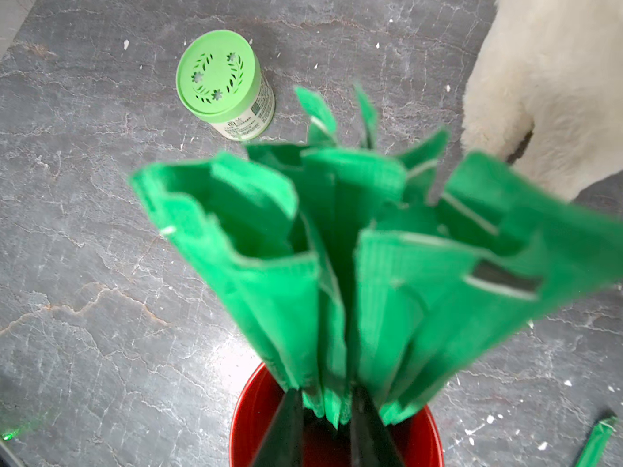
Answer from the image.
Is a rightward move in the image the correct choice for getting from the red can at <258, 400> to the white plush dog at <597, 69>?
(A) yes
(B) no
(A) yes
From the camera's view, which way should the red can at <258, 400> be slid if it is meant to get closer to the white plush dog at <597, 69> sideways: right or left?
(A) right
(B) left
(A) right
